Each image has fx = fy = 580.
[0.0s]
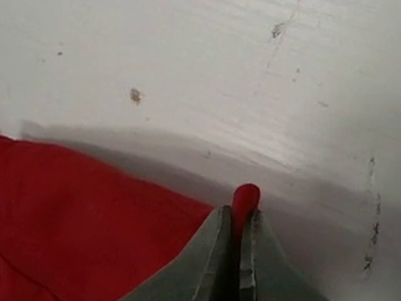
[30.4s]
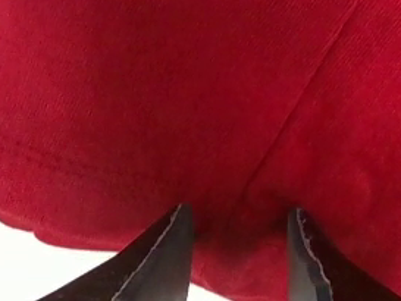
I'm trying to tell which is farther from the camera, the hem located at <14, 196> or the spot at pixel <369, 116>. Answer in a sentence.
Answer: Measured from the camera, the farther of the hem located at <14, 196> and the spot at pixel <369, 116> is the hem located at <14, 196>.
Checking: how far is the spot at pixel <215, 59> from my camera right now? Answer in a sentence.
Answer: The range from the camera to the spot at pixel <215, 59> is 123 mm.
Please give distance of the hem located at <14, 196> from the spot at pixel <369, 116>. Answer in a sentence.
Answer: Taking depth into account, the hem located at <14, 196> and the spot at pixel <369, 116> are 86 mm apart.
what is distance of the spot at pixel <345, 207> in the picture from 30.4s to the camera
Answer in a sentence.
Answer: The photo places the spot at pixel <345, 207> in the picture from 30.4s at a depth of 136 mm.
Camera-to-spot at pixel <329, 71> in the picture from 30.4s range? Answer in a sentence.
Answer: The spot at pixel <329, 71> in the picture from 30.4s is at a depth of 119 mm.
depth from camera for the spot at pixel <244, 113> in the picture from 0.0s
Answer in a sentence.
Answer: The spot at pixel <244, 113> in the picture from 0.0s is at a depth of 188 mm.
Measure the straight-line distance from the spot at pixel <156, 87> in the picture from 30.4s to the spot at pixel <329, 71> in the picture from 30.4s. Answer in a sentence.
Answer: The segment joining the spot at pixel <156, 87> in the picture from 30.4s and the spot at pixel <329, 71> in the picture from 30.4s has a length of 38 mm.
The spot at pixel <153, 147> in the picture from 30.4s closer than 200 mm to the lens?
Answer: Yep
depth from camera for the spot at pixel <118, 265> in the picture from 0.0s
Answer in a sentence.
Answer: The spot at pixel <118, 265> in the picture from 0.0s sits 236 mm from the camera.
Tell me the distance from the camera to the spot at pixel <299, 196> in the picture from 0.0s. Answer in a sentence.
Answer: The spot at pixel <299, 196> in the picture from 0.0s appears at a camera distance of 175 mm.
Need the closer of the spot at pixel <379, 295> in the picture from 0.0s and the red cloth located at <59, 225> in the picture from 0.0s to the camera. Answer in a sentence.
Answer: Looking at the spot at pixel <379, 295> in the picture from 0.0s and the red cloth located at <59, 225> in the picture from 0.0s, what sits nearer the lens is the spot at pixel <379, 295> in the picture from 0.0s.
